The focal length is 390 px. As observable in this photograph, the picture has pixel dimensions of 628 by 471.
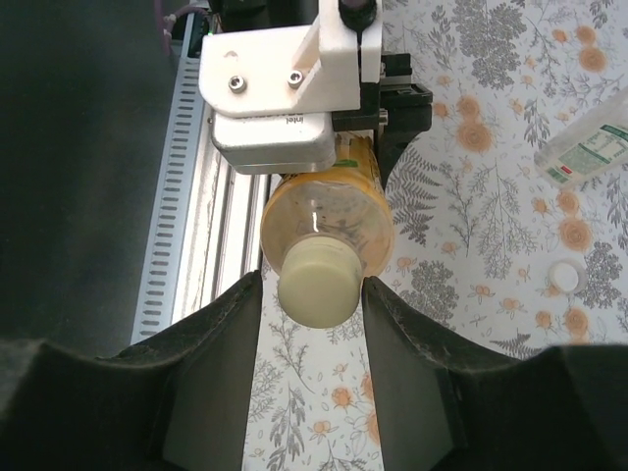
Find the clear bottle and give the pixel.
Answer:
(589,149)

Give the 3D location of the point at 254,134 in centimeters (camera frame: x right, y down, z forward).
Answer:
(-2.1, -3.3, 12.9)

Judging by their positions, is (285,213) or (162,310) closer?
(285,213)

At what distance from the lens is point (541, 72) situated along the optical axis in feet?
1.73

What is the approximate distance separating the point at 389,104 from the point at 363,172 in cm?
3.3

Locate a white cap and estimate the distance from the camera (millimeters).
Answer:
(568, 278), 455 millimeters

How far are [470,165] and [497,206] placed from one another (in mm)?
61

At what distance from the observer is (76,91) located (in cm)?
48.3

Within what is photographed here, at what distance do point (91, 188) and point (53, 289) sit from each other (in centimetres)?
12.2

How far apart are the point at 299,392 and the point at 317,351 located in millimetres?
47

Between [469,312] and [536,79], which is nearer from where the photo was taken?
[469,312]

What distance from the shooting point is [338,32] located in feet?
0.33

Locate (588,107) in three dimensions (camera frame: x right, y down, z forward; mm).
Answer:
(369, -171, 517)

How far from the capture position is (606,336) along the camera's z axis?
0.45 meters

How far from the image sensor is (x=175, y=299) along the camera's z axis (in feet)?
1.41

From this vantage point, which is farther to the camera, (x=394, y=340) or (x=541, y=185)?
(x=541, y=185)

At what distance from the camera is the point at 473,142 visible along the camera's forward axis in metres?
0.49

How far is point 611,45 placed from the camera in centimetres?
54.3

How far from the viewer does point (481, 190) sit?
1.574ft

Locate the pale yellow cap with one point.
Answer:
[317,286]
